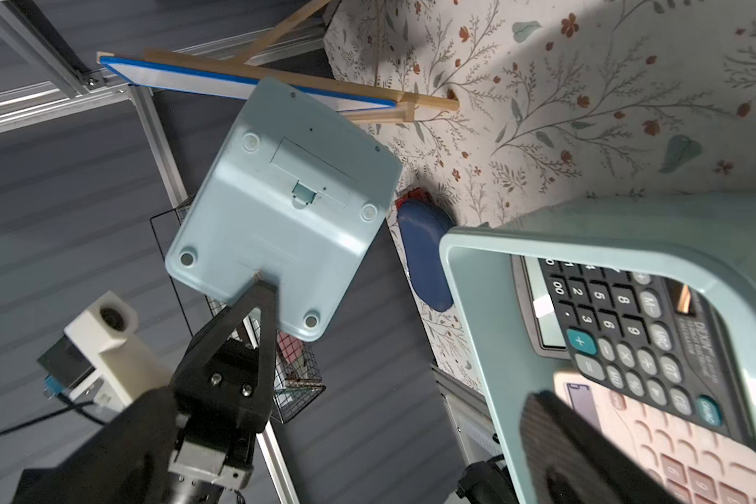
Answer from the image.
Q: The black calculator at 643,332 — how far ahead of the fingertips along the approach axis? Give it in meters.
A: 0.124 m from the fingertips.
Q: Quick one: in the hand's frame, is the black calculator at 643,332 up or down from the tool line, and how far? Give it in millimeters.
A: Move 98 mm down.
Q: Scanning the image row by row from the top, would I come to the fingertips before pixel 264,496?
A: Yes.
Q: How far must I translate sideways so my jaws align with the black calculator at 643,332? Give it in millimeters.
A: 196 mm to the right, roughly.
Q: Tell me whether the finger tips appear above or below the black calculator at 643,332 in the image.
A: The finger tips appear below the black calculator at 643,332 in the image.
